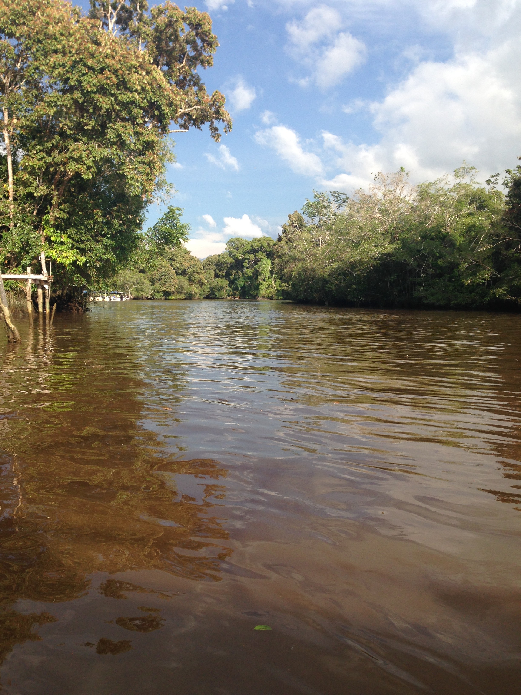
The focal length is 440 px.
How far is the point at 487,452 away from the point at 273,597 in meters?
2.73

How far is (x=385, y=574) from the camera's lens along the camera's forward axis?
2.13 m

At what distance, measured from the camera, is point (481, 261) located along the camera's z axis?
33.3 metres

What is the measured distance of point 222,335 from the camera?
49.9 ft

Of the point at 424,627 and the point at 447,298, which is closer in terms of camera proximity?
the point at 424,627

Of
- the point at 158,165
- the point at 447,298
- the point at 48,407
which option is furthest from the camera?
the point at 447,298

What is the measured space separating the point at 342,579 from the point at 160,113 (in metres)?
23.2

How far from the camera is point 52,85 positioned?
18359 mm

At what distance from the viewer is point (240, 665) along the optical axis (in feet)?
5.19

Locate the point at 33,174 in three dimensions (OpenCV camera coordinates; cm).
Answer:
(-1007, -768, 1938)

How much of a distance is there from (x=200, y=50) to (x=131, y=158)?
10.6 metres

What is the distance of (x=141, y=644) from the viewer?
65.6 inches

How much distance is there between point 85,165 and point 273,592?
20148 mm

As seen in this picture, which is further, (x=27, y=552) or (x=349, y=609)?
(x=27, y=552)

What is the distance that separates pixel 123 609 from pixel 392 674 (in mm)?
1090

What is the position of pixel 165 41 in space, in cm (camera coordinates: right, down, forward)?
(-541, -1745, 2495)

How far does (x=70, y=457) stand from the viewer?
11.8 ft

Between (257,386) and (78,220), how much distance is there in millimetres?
17832

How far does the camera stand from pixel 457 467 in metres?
3.49

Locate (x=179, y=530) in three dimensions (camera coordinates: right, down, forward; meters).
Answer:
(-0.46, 1.04, 2.50)

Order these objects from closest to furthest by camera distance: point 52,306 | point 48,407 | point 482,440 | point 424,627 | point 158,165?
1. point 424,627
2. point 482,440
3. point 48,407
4. point 158,165
5. point 52,306

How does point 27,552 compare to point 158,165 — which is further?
point 158,165

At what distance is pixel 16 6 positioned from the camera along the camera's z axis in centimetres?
1706
